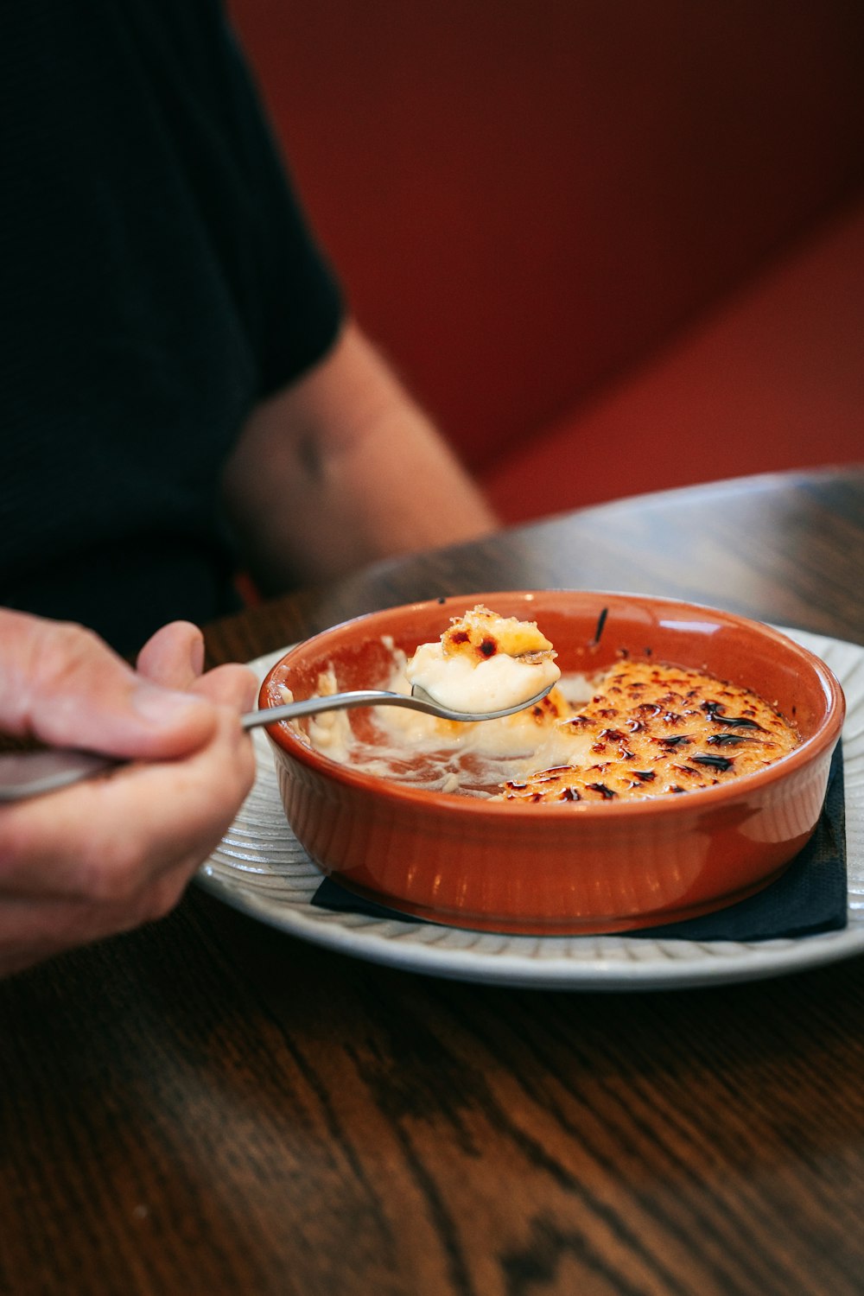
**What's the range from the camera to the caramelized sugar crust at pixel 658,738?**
0.473 m.

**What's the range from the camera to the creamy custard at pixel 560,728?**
0.495 m.

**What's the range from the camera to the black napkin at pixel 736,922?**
0.425 m.

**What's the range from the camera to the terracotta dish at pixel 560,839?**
0.416 m.

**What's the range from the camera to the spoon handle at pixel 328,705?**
0.424 m.

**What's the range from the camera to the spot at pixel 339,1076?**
0.404 m.

